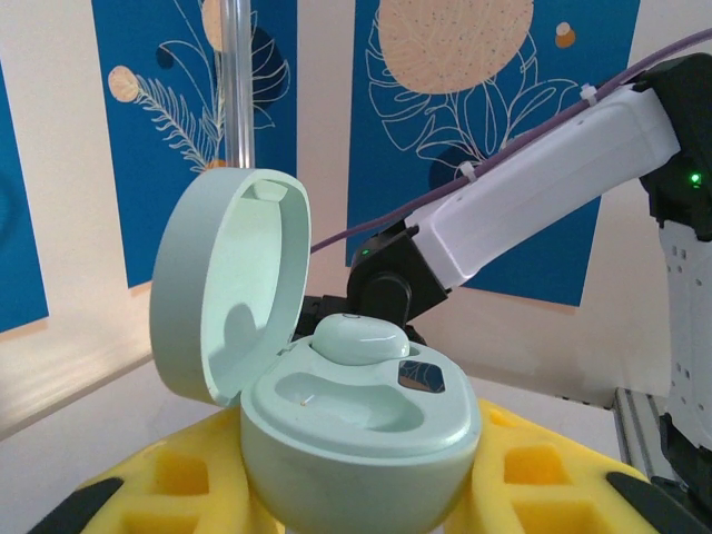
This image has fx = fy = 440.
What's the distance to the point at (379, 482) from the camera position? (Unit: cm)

6.0 centimeters or so.

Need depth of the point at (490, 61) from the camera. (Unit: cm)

Approximately 67.1 centimeters.

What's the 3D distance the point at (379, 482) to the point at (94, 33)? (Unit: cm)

Just about 72.6 centimeters.

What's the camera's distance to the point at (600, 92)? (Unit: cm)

I'd say 30.9 centimeters.

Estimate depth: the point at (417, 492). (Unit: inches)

It's roughly 2.4 inches from the lens.

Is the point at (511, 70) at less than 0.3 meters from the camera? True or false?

false

